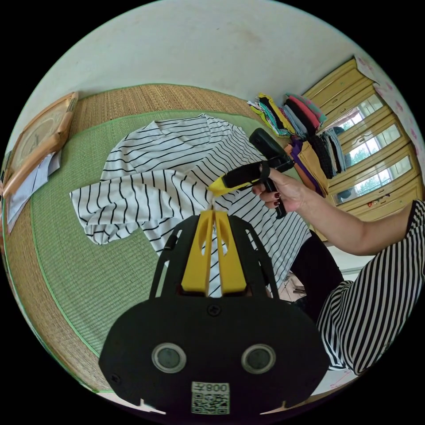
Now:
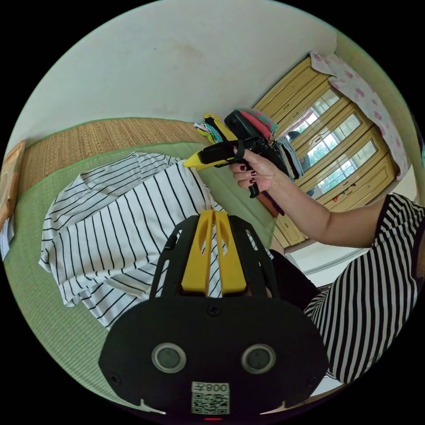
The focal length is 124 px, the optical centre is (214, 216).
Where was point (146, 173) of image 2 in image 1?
[215, 133]
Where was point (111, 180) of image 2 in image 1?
[184, 132]
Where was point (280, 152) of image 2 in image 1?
[327, 143]
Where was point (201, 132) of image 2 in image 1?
[254, 110]
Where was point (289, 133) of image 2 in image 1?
[334, 127]
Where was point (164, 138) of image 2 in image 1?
[225, 109]
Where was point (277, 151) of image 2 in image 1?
[324, 141]
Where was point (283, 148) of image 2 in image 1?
[329, 140]
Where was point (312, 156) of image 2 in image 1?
[353, 156]
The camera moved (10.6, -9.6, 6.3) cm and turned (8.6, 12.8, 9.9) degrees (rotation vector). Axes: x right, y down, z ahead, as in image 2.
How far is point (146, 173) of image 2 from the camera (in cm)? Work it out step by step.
In image 1: (215, 133)
Lens distortion: too large to triangulate
Depth: about 42.0 cm
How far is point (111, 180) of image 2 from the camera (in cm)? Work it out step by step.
In image 1: (184, 132)
Lens distortion: too large to triangulate
Depth: about 32.1 cm
